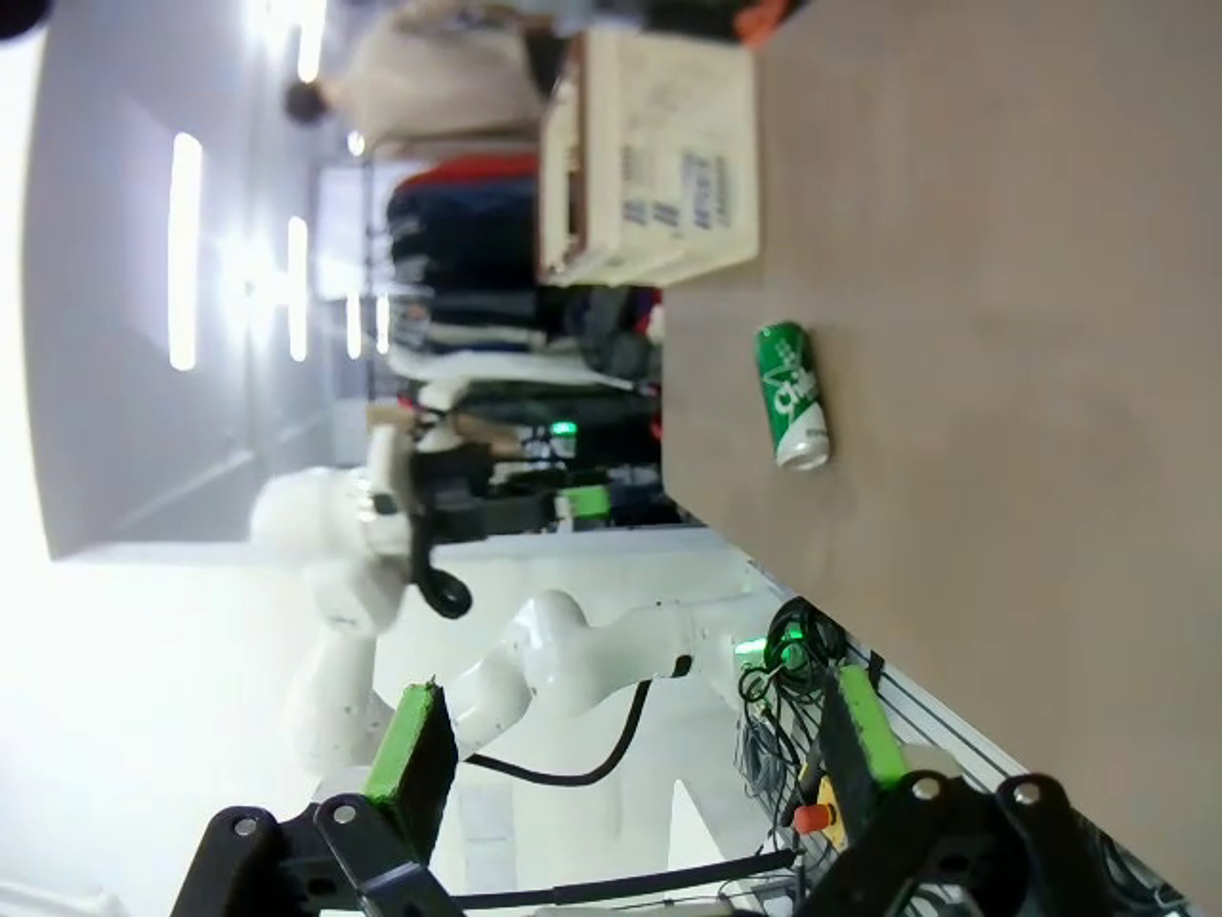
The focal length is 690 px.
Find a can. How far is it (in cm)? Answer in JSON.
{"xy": [791, 394], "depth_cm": 61.9}
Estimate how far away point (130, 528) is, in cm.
195.1
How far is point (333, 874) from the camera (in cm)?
8.7
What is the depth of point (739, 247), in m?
0.753
